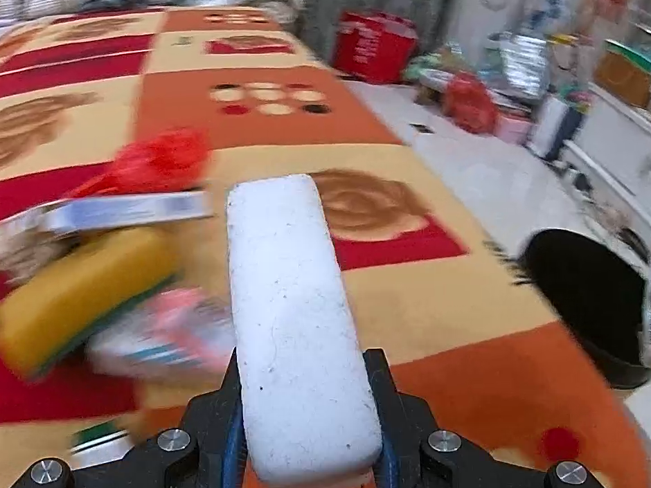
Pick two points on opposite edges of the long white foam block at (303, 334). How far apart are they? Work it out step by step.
True size ≈ 2.8 cm
Edge pixels: (234, 346), (355, 326)
Size in the image = √((355 − 234)² + (346 − 326)²) = 123 px
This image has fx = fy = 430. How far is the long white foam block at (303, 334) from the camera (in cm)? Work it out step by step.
Depth = focal length × true size / size in the image = 430 × 2.8 / 123 = 9.8 cm
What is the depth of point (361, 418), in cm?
8.3
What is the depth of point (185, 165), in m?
0.323
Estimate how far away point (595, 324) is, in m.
0.443
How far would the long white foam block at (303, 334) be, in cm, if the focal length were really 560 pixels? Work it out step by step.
Depth = focal length × true size / size in the image = 560 × 2.8 / 123 = 12.7 cm
